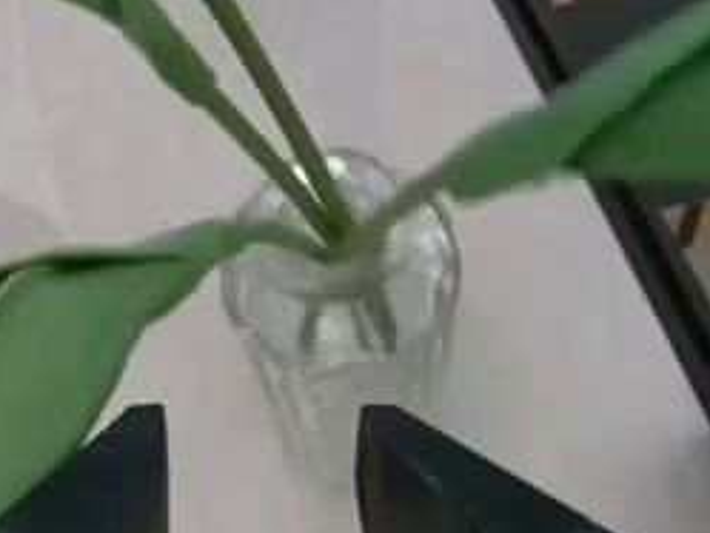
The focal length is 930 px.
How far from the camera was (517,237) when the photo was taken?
0.356 m

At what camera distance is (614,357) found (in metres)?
0.333

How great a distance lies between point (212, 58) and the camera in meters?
0.398

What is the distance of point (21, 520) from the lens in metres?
0.071

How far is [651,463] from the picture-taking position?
315 mm

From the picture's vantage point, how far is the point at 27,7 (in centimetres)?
41.2

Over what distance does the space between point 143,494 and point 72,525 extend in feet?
0.033

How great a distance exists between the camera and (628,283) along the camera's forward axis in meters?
0.348

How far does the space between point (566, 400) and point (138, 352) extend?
14.7 centimetres

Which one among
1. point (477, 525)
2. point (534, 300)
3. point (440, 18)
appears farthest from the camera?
point (440, 18)

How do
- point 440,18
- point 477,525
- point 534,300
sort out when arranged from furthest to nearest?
point 440,18, point 534,300, point 477,525

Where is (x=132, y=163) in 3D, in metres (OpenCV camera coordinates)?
(-0.091, -0.042, 0.369)

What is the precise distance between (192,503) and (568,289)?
152mm

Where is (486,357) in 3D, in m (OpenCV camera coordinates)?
(0.043, 0.032, 0.331)

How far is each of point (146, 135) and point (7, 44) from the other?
0.088 meters

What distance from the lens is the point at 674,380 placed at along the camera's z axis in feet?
1.079

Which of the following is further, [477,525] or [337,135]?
[337,135]

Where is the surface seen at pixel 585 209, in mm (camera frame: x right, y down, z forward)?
(82, -21, 363)

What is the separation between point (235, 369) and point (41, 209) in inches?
4.19

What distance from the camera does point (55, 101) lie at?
384 millimetres

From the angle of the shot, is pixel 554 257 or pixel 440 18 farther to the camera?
pixel 440 18

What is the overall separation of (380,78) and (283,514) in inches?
7.40
